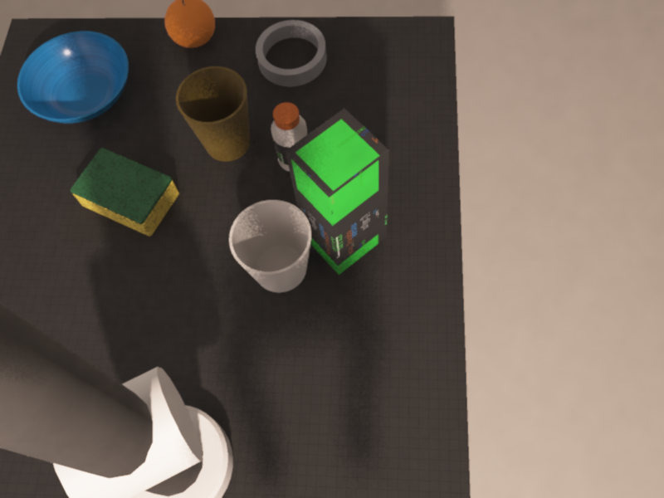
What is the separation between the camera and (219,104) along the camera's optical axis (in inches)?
34.14

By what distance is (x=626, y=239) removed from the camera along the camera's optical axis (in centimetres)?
164.8

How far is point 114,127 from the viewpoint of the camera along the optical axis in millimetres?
912

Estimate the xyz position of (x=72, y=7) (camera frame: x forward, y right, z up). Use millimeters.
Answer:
(2078, -792, 739)

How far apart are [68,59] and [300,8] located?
1.198 meters

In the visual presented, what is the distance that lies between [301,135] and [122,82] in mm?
284

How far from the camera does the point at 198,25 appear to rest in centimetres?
91.4

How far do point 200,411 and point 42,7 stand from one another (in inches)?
71.27

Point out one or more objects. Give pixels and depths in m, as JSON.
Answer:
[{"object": "box", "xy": [341, 187], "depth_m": 0.636}]

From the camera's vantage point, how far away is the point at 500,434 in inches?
58.02

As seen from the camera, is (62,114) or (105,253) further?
(62,114)

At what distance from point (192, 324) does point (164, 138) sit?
26.7cm

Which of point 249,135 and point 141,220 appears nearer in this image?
point 141,220

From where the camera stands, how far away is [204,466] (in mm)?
685

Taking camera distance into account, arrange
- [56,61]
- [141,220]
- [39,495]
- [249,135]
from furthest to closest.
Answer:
[56,61] > [249,135] > [141,220] > [39,495]

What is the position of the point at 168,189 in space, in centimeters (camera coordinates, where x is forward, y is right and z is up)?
(83.0, -20.0, 7.2)

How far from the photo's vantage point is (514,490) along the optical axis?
1.425 meters

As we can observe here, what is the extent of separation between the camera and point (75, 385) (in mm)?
394
